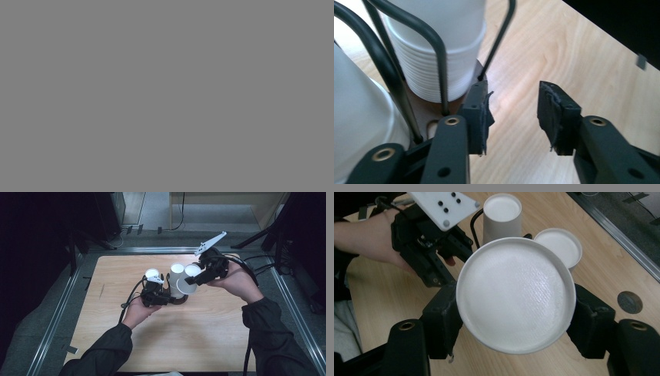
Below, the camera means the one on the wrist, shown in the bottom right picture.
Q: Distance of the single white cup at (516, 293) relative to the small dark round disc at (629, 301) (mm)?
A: Roughly 383 mm.
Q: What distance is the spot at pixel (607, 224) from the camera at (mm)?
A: Roughly 1194 mm.
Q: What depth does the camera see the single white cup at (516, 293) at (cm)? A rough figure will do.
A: Roughly 8 cm.
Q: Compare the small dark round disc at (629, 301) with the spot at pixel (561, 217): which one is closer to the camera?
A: The small dark round disc at (629, 301).
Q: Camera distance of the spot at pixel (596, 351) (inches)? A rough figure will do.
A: Roughly 3 in.
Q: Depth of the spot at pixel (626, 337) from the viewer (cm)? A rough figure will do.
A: Roughly 6 cm.
